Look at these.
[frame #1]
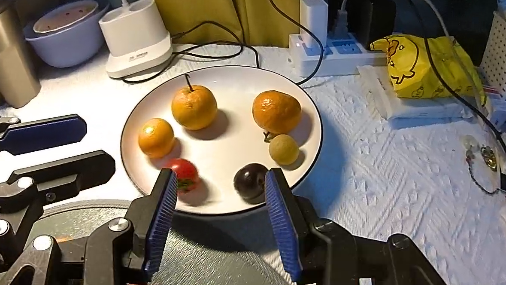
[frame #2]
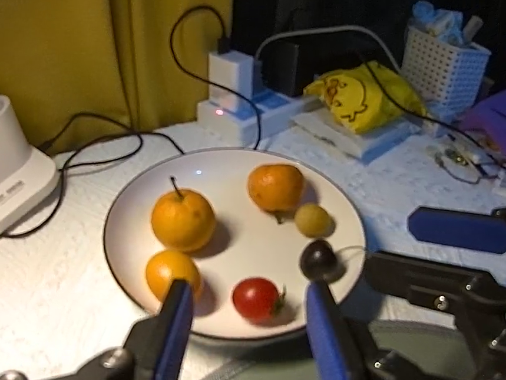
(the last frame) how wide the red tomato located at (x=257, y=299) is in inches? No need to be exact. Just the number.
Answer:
1
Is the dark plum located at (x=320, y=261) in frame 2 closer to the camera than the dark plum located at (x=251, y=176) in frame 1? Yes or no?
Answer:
No
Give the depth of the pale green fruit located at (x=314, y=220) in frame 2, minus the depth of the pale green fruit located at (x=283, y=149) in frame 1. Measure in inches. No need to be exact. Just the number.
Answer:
2
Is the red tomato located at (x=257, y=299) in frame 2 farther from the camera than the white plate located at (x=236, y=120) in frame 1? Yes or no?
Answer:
No
